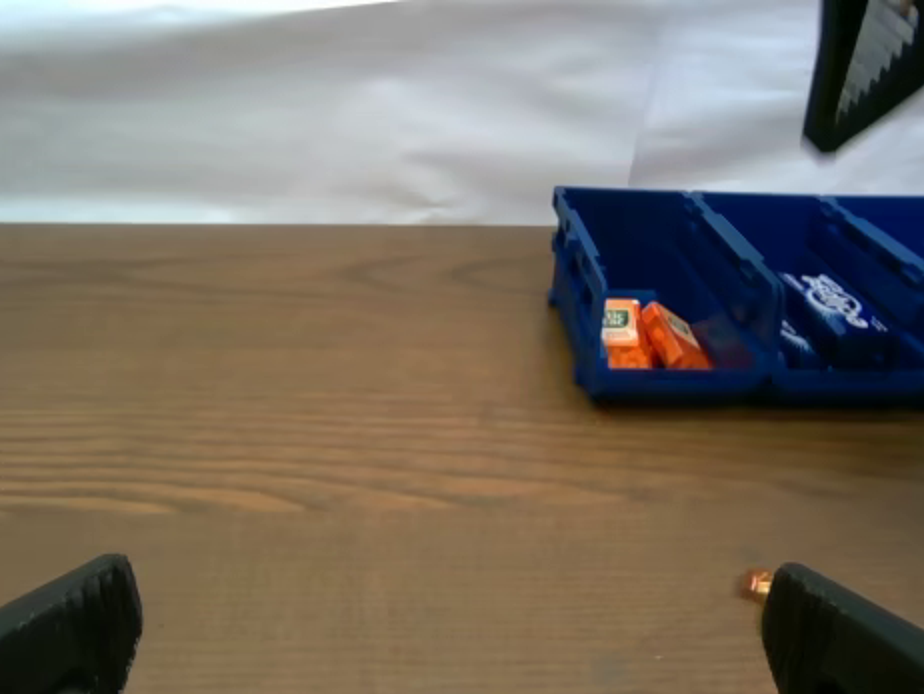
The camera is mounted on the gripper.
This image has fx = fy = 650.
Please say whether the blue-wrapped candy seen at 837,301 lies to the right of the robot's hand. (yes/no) yes
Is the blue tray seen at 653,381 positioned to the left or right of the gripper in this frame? right
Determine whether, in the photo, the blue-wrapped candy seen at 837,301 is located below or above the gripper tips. above
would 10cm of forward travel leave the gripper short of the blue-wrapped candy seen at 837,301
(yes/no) yes
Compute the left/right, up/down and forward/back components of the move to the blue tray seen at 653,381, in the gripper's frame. 10.5cm to the right, 10.0cm down, 26.1cm forward
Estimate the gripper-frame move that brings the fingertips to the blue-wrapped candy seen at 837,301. 23.0cm to the right, 7.3cm down, 32.4cm forward
